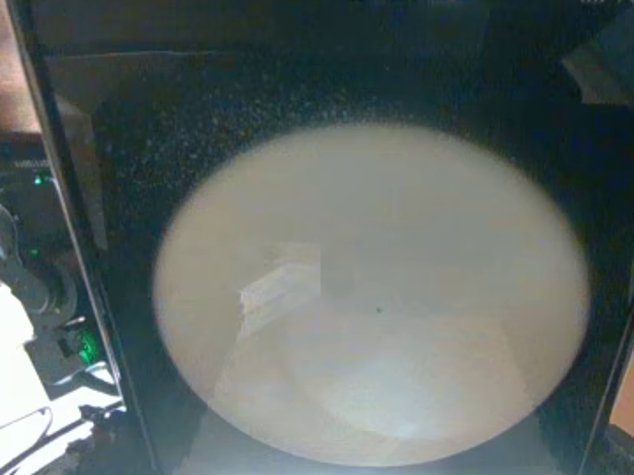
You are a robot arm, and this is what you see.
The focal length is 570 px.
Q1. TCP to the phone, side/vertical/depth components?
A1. 0.1 cm to the right; 5.7 cm up; 0.9 cm back.

